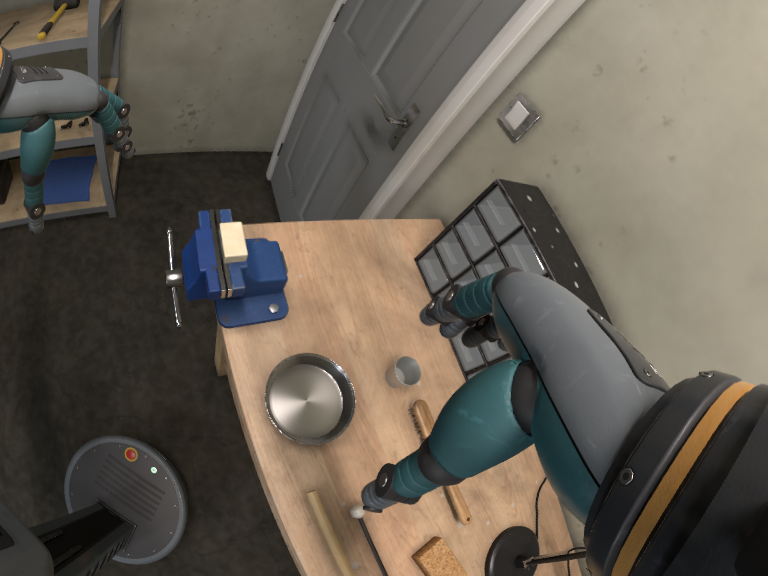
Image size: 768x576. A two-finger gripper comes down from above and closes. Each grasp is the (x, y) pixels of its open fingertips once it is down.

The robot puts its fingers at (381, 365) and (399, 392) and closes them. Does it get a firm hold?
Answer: Yes

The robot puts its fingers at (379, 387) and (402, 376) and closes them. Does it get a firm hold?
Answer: Yes

